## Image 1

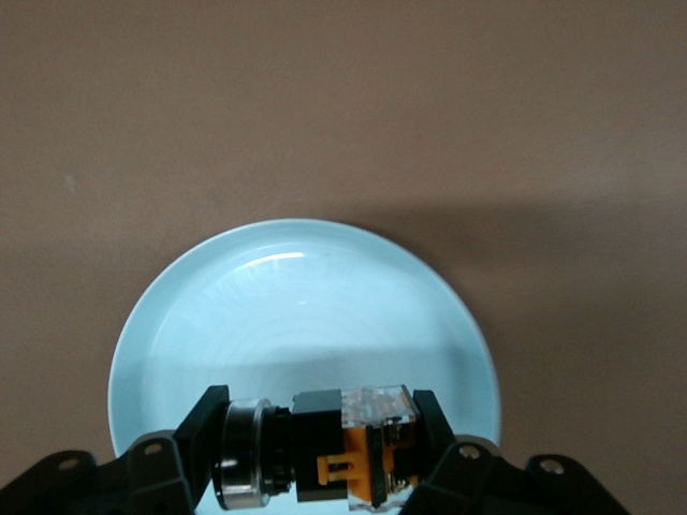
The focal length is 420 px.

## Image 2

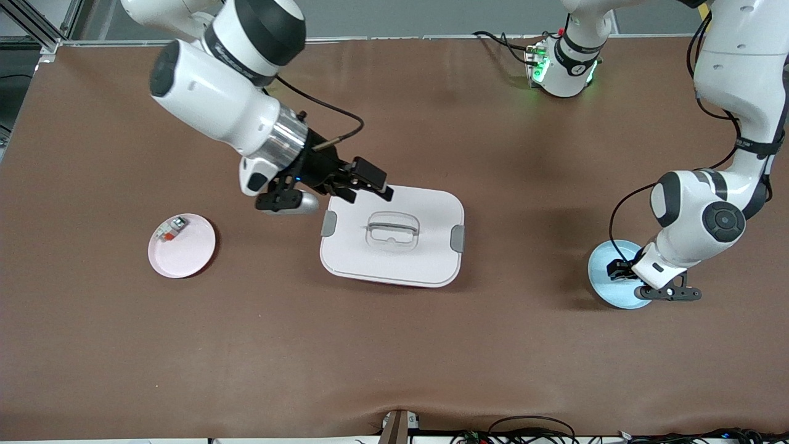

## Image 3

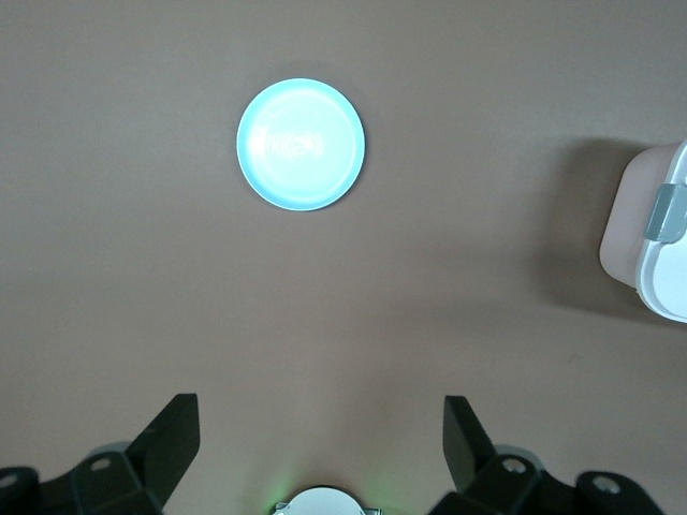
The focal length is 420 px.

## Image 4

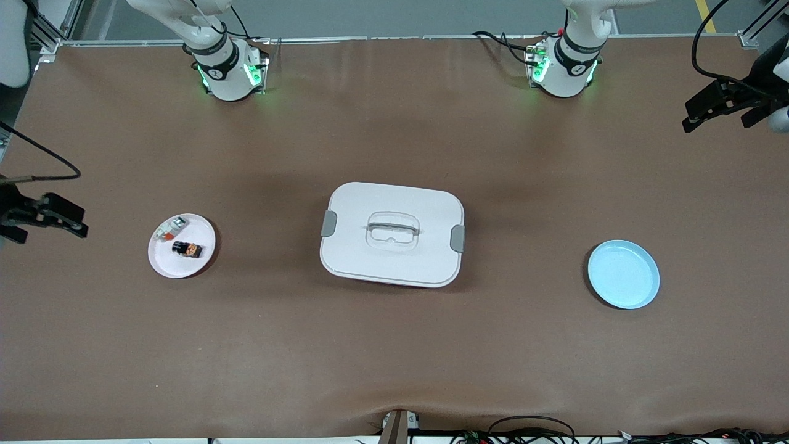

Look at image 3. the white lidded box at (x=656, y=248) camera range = 18.7 inches
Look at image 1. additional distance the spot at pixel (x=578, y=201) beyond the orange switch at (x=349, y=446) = 2.7 inches
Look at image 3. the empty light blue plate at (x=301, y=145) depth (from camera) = 23.8 inches
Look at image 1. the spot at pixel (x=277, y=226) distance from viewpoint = 7.3 inches
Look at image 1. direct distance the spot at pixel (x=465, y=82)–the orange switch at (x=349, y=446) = 6.5 inches
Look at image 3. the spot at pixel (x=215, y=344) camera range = 26.7 inches
